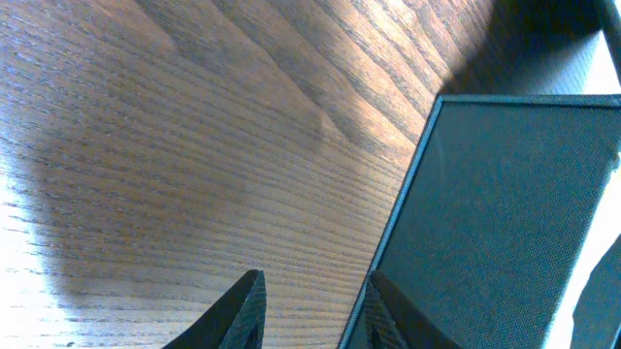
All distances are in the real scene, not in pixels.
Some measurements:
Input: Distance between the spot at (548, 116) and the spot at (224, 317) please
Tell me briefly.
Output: Roughly 14.9 cm in a straight line.
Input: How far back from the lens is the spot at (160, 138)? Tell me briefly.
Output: Estimated at 9.9 cm.
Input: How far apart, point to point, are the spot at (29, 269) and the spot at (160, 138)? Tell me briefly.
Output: Approximately 5.1 cm.
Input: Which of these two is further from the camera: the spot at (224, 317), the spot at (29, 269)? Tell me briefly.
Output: The spot at (29, 269) is more distant.
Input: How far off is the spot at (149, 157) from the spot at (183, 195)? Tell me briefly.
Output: That's roughly 1.7 cm.
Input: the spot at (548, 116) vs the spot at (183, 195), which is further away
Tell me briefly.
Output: The spot at (548, 116) is farther.
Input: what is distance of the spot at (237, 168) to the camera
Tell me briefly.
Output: It's 11.6 cm away.
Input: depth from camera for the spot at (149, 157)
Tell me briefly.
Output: 9.9 cm, roughly.
